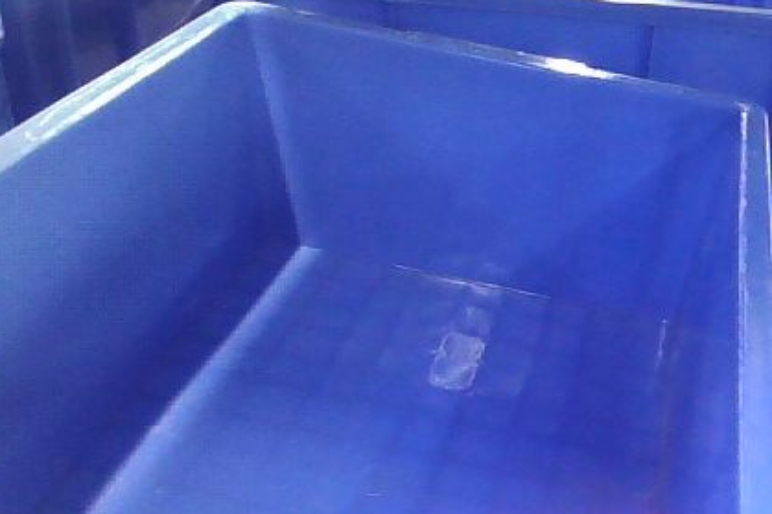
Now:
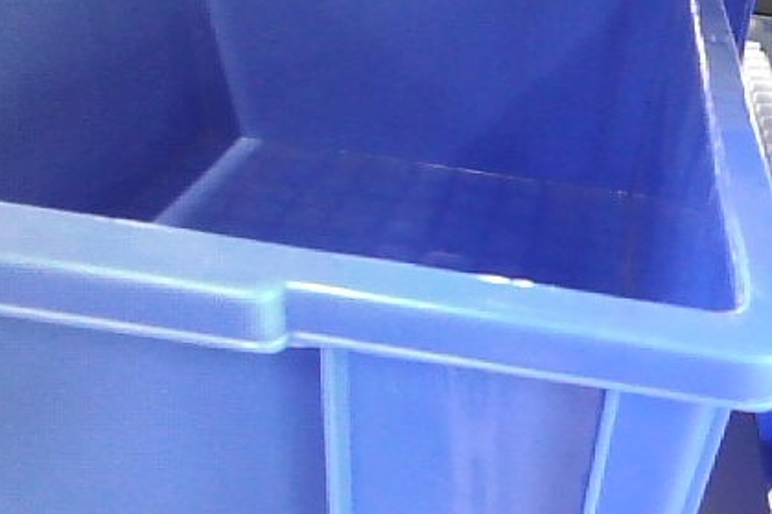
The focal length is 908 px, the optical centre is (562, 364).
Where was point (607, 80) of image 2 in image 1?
[658, 222]
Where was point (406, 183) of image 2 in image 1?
[456, 307]
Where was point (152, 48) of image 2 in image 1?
[221, 183]
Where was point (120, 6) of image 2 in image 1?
[194, 154]
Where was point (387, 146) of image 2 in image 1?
[441, 264]
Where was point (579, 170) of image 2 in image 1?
[626, 299]
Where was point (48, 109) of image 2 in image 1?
[122, 271]
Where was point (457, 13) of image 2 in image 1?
[516, 153]
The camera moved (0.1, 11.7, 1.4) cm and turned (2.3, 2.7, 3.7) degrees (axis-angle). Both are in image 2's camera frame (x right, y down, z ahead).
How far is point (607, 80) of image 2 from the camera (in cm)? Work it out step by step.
In image 1: (658, 222)
Lens distortion: small
Corrected for the turn = (658, 222) rotated by (-2.3, -2.7, -3.7) degrees = (606, 255)
Shift in y = 255 - 80 = 175 px
Pixels from centre = 255 - 364 = -109 px
Depth = (focal length · move down - pixels from centre · move ahead) / shift = (908 · 11.7 - (-109) · 1.4) / 175 = (10623.6 - (-152.6)) / 175 = 10776.2 / 175 = 61.6 cm
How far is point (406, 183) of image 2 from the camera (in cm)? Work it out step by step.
In image 1: (456, 307)
Lens distortion: small
Corrected for the turn = (456, 307) rotated by (-2.3, -2.7, -3.7) degrees = (410, 352)
Shift in y = 352 - 183 = 169 px
Pixels from centre = 352 - 364 = -12 px
Depth = (focal length · move down - pixels from centre · move ahead) / shift = (908 · 11.7 - (-12) · 1.4) / 169 = (10623.6 - (-16.8)) / 169 = 10640.4 / 169 = 63.0 cm
